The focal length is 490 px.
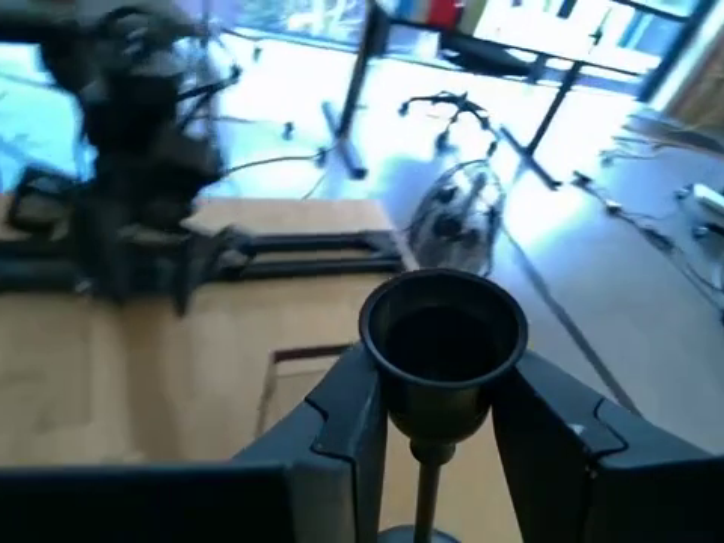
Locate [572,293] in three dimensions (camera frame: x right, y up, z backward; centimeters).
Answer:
(105.7, -11.0, -237.6)

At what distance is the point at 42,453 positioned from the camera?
46.4 centimetres

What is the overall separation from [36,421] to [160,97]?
1.078 feet

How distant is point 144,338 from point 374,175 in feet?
7.066

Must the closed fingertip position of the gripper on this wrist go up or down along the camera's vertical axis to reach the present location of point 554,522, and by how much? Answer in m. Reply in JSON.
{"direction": "down", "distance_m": 0.017}

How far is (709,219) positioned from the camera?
3366mm

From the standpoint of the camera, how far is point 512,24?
250.8 cm

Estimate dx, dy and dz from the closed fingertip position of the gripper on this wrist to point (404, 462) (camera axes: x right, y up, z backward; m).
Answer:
(0.016, -0.134, -0.281)

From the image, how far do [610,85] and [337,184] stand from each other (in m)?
3.883

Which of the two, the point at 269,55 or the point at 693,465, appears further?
the point at 269,55

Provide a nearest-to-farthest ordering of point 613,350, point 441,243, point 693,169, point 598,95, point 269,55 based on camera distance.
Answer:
point 441,243 → point 613,350 → point 269,55 → point 693,169 → point 598,95

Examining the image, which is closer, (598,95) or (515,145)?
(515,145)

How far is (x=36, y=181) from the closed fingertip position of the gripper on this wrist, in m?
0.356

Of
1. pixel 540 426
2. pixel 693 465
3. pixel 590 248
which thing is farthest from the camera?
pixel 590 248

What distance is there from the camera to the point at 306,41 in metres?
3.612

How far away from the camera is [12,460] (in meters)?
0.455

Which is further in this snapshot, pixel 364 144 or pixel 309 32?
pixel 309 32

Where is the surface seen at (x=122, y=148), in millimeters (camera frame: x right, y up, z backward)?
(-197, 102, -419)

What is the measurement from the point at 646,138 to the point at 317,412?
5235 mm

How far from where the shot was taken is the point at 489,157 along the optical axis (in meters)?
3.201

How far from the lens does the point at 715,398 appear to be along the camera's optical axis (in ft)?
6.864

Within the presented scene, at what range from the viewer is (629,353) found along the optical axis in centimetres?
216.9

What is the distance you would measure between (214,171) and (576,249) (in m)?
2.668

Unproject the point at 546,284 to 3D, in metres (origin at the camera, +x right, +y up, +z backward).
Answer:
(0.928, -0.064, -2.385)

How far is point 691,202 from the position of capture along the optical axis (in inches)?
138.83

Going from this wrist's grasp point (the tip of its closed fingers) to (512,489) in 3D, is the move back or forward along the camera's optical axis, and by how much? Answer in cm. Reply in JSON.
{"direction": "back", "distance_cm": 2.3}

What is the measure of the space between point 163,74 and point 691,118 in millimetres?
6064
